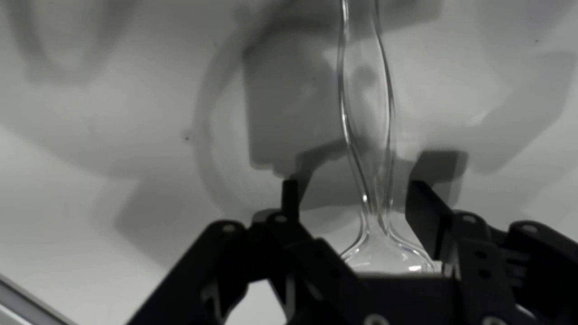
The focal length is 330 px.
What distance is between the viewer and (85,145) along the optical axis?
15.5cm

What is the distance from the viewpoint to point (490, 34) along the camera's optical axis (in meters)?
0.135

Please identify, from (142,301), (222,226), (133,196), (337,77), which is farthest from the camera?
(142,301)

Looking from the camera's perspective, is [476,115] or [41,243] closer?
[476,115]

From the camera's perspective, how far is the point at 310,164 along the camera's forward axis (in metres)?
0.158

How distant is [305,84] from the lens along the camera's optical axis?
14.3 centimetres

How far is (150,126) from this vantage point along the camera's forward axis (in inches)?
5.94

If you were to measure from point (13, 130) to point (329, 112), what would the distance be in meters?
0.145

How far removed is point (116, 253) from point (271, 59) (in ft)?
0.430

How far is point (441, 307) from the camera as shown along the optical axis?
0.084 metres

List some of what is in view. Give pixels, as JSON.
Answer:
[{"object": "clear spoon", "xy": [370, 135]}]

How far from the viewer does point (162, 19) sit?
5.26 inches

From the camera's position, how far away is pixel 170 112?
14.8 centimetres

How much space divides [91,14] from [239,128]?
74 mm

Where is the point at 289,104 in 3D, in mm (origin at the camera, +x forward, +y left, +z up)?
(147, 1, 26)

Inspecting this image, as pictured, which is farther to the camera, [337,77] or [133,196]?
[133,196]

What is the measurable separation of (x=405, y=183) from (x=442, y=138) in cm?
2.7

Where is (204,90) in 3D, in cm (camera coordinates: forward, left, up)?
(14.5, 3.8, 3.2)
